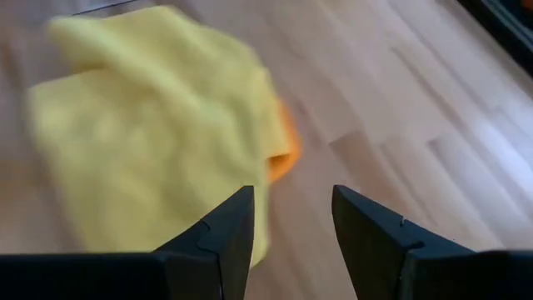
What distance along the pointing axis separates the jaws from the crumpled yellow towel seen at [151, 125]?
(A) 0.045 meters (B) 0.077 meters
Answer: (B)
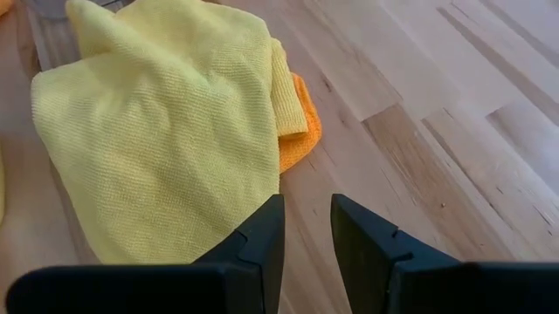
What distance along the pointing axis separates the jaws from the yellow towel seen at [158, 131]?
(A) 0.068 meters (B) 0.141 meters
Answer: (A)
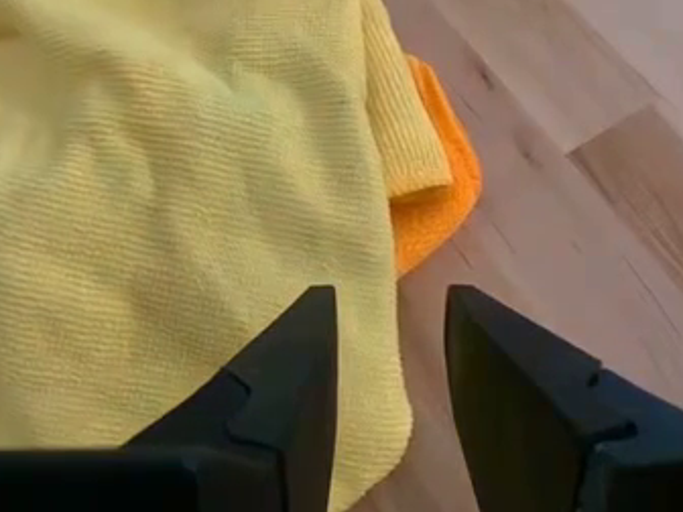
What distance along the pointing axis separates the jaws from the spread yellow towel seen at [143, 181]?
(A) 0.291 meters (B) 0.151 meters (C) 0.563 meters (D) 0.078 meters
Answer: (D)
